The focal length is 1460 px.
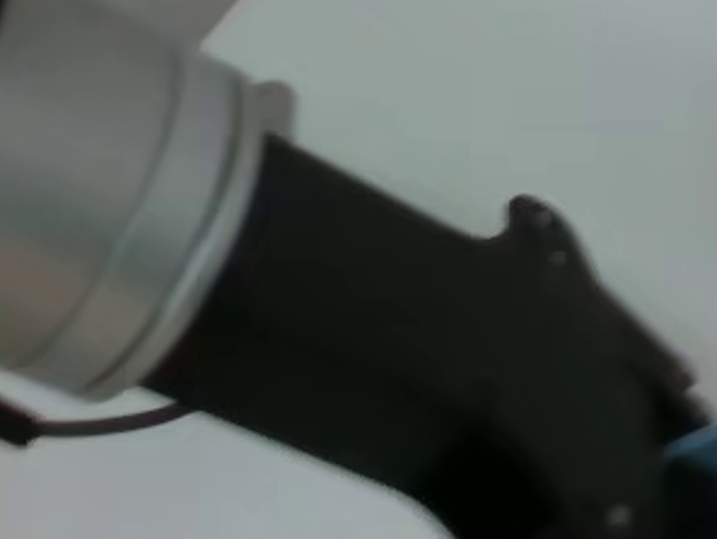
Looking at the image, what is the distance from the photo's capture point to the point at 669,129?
0.513m

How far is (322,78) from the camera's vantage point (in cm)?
66.8

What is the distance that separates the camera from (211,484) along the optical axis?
21.45 inches

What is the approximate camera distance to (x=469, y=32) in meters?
0.621

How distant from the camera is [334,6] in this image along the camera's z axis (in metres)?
0.701

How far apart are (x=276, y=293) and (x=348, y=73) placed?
0.418 meters

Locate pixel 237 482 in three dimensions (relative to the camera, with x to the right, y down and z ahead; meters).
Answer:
(-0.044, 0.077, 0.536)

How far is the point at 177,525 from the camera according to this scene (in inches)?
21.39

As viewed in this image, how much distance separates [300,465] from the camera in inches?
20.55

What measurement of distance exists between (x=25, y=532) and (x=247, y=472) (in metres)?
0.114

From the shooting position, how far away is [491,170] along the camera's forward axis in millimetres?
558

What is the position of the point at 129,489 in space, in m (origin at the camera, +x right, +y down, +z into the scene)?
(-0.088, 0.084, 0.572)

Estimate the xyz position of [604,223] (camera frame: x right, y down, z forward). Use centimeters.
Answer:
(8.5, -1.6, 50.6)

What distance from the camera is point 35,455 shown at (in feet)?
2.043

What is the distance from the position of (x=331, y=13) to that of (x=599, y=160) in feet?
0.714
